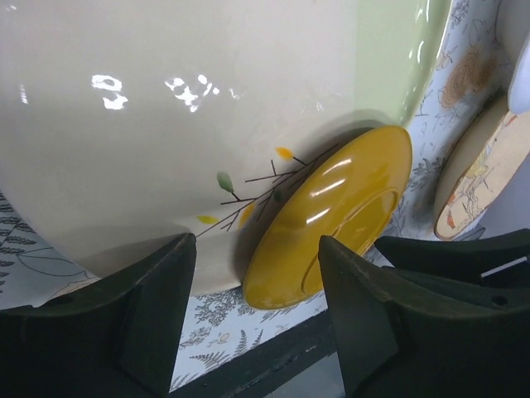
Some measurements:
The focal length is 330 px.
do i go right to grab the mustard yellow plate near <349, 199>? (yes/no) Yes.
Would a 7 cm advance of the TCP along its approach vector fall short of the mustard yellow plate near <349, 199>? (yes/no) No.
